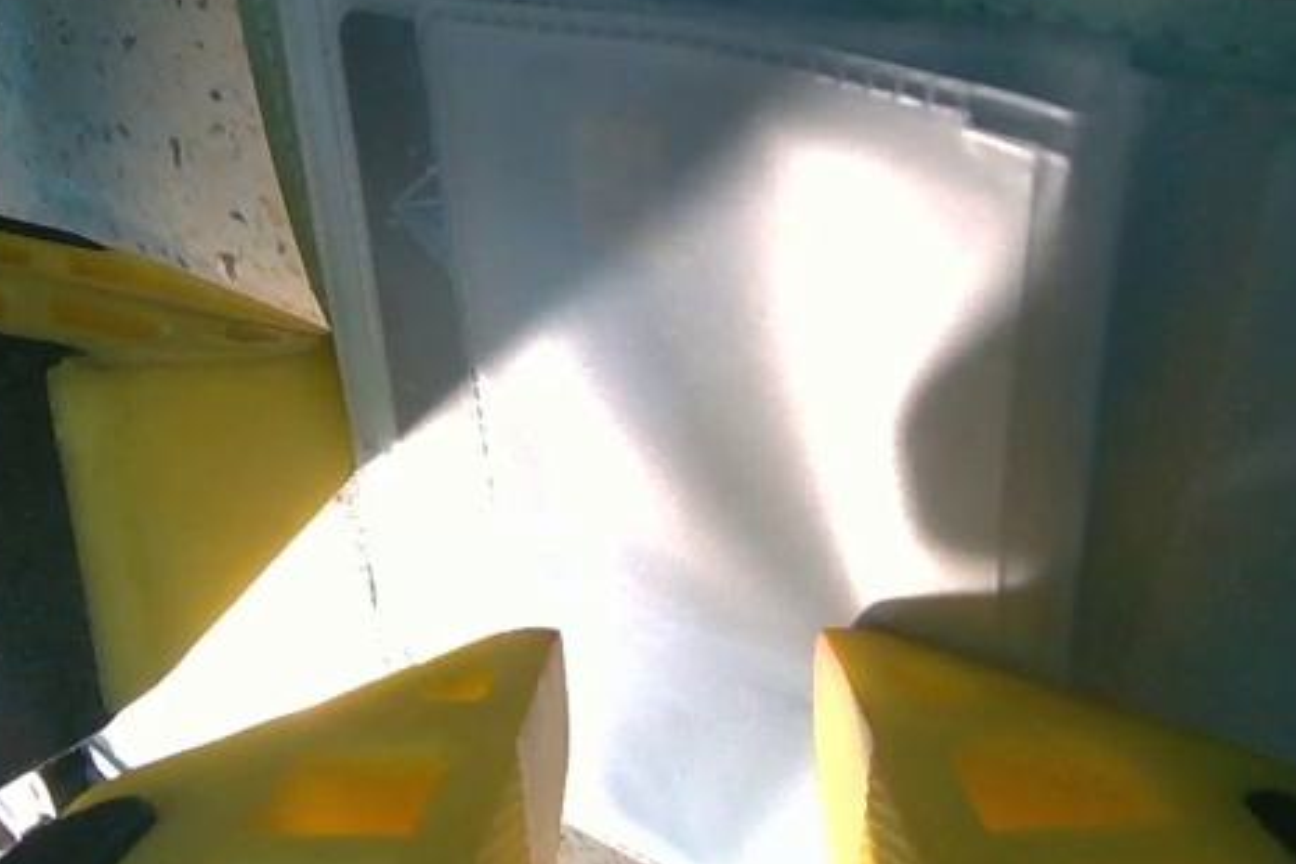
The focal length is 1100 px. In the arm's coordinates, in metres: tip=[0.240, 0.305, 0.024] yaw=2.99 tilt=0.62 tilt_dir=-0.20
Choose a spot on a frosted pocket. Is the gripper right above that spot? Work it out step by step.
Frosted pocket: pixel (700, 324)
Spot straight below the gripper: (740, 632)
Error right in the image ≈ -0.003 m
Error up in the image ≈ 0.031 m
Image right, in the arm's axes = (cos(yaw), sin(yaw)) = (cos(2.99), sin(2.99)) = (-0.989, 0.151)
Image up, in the arm's axes = (-sin(yaw), cos(yaw)) = (-0.151, -0.989)
Move = error right × image right + error up × image up = -0.003 × (-0.989, 0.151) + 0.031 × (-0.151, -0.989) = (-0.002, -0.031) m
Goal = tip + move = (0.240, 0.305) + (-0.002, -0.031) = (0.238, 0.274) m
Length of the move = √((-0.002)² + (-0.031)²) = 0.031 m
Lined up (within 0.02 m)? 0.031 ≥ 0.02, so no
